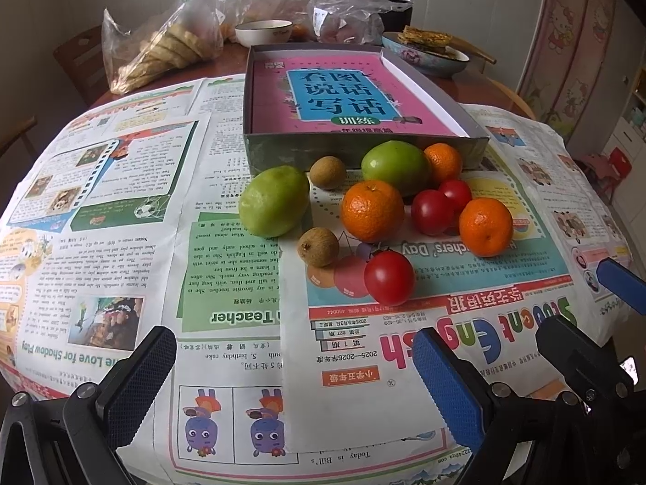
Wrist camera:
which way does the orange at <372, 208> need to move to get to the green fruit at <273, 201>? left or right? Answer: Left.
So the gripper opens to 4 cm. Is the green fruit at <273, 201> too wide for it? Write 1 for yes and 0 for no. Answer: 1
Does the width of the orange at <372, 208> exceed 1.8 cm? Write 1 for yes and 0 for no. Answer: 1
